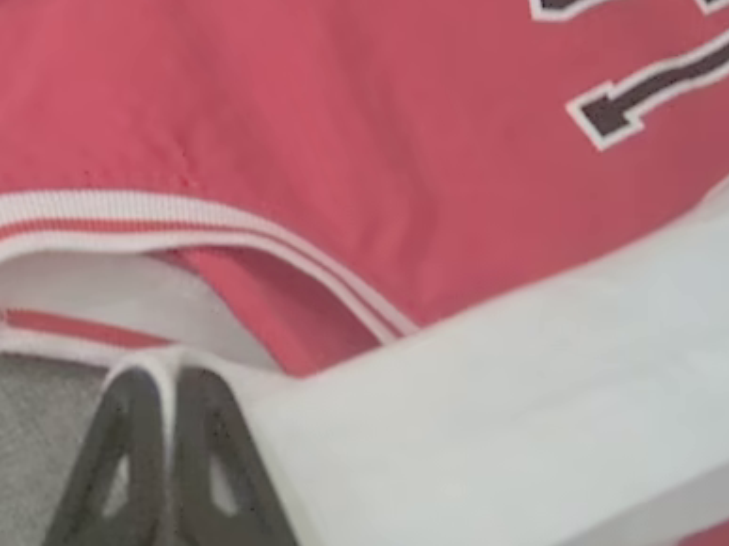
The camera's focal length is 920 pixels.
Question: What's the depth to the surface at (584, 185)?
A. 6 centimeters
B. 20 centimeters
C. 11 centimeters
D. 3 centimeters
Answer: B.

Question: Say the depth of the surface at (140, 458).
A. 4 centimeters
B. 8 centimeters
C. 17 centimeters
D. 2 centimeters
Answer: B.

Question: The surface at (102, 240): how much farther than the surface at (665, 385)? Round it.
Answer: 4 centimeters

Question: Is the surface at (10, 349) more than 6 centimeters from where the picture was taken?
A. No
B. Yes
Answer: B.

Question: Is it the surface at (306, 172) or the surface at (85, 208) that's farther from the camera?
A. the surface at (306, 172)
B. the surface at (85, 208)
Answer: A.

